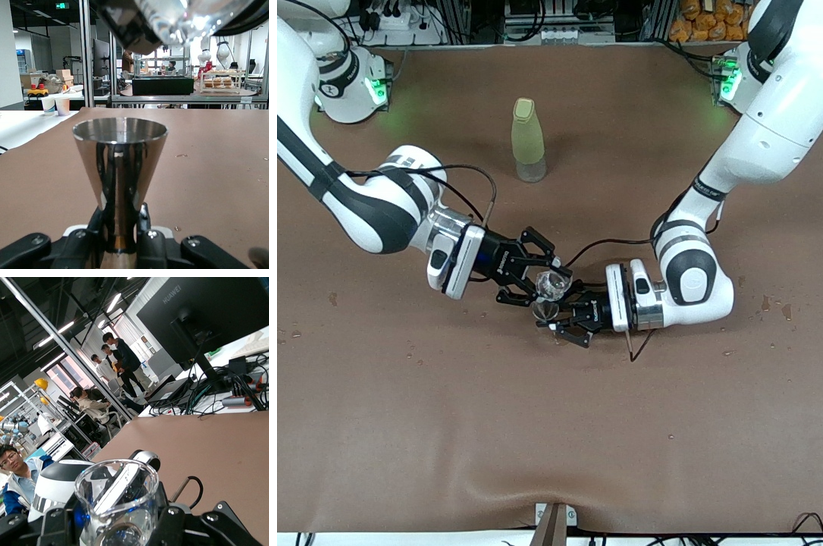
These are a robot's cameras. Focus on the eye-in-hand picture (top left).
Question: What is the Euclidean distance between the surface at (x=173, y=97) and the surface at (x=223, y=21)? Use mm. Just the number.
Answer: 1724

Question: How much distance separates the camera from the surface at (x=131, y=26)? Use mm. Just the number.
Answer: 168

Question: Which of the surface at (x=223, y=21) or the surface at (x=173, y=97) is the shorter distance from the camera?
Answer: surface at (x=223, y=21)

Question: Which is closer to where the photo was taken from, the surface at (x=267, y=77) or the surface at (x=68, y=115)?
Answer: surface at (x=68, y=115)

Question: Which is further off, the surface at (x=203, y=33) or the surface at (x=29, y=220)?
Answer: surface at (x=29, y=220)

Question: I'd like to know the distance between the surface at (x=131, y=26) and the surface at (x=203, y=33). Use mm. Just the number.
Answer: 50

